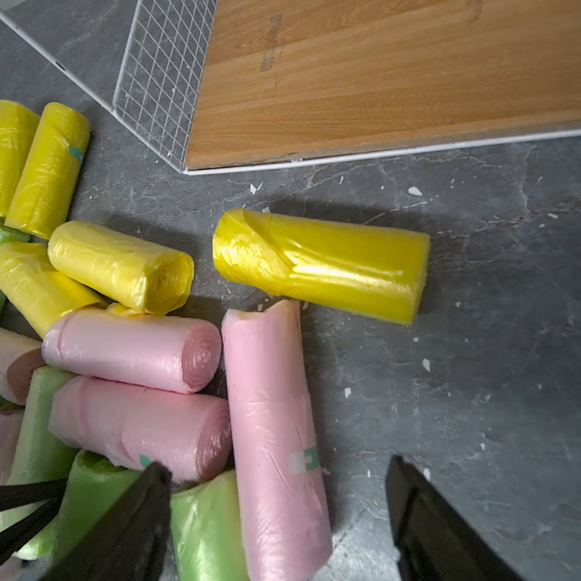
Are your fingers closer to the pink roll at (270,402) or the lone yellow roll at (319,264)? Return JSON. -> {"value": "pink roll"}
